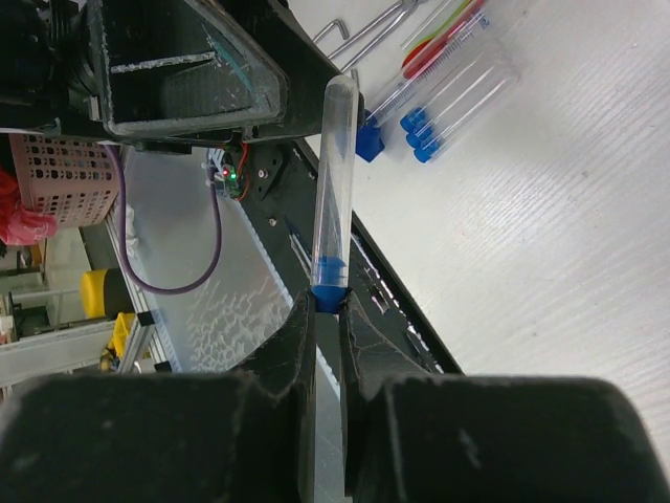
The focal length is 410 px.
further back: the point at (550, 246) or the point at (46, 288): The point at (46, 288)
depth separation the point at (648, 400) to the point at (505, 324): 5 cm
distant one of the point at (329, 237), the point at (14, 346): The point at (14, 346)
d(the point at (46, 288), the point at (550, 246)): 542 cm
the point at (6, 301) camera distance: 358 cm
